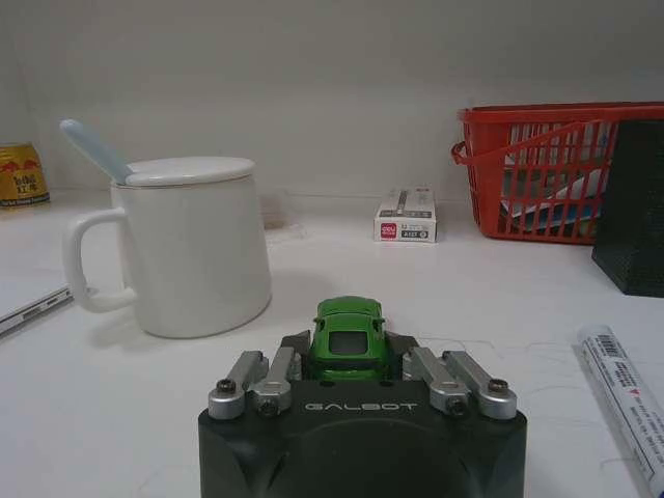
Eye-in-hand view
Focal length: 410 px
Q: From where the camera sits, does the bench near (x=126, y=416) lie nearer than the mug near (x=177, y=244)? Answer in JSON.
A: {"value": true}
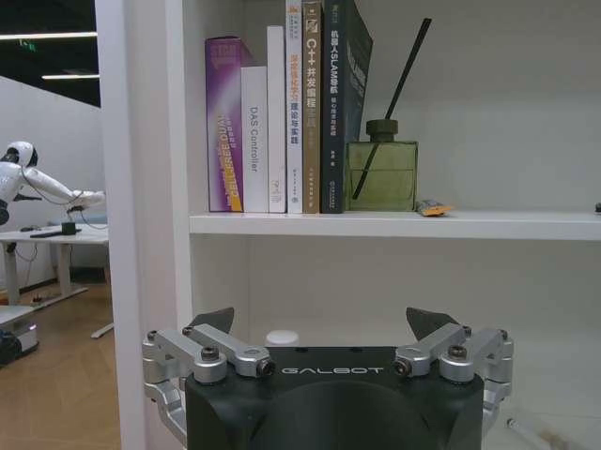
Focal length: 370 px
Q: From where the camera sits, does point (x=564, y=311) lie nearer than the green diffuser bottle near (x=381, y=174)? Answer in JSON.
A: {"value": false}
